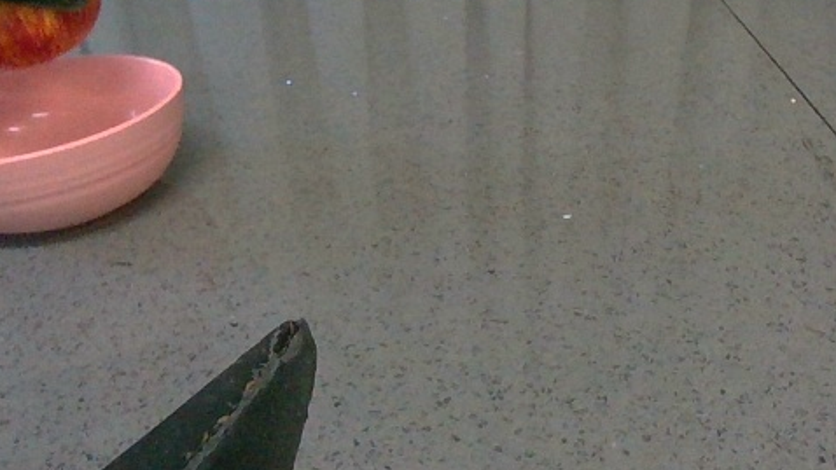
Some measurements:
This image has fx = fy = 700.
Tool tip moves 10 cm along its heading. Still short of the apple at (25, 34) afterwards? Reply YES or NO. YES.
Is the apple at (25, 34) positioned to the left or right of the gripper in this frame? Left.
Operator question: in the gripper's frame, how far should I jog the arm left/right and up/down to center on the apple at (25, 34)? Left 21.0 cm, down 2.0 cm.
